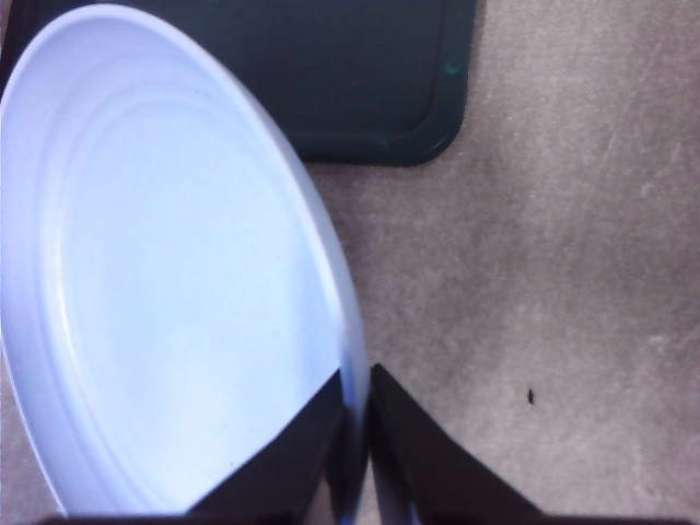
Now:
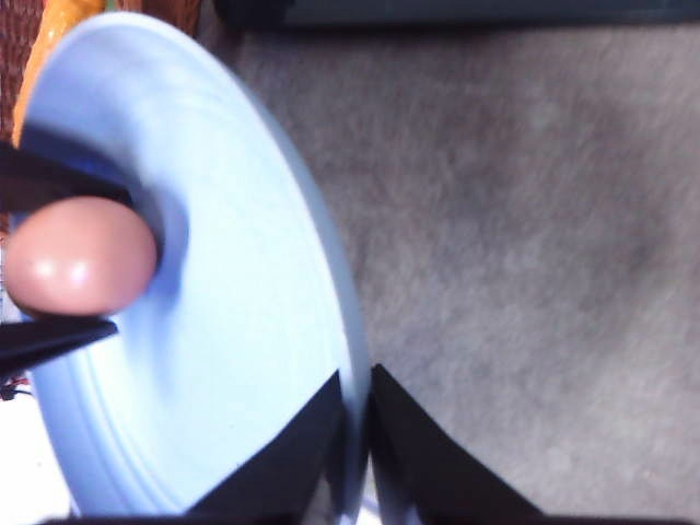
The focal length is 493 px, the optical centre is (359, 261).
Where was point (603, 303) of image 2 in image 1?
hidden
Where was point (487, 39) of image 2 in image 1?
hidden
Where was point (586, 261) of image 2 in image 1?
hidden
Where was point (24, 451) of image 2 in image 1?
out of view
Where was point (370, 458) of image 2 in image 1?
on the gripper
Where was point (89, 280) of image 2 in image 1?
out of view
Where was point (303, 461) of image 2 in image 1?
on the gripper
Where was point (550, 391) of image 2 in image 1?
hidden
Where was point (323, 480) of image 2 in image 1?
on the gripper
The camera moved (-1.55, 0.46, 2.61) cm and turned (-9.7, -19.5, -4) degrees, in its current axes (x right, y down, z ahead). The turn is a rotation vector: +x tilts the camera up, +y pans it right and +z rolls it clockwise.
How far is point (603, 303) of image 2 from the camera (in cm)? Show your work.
Match in image 1: hidden, so can't triangulate
Depth ≈ 17.6 cm
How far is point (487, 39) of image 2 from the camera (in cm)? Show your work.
Match in image 1: hidden, so can't triangulate
Depth ≈ 20.2 cm
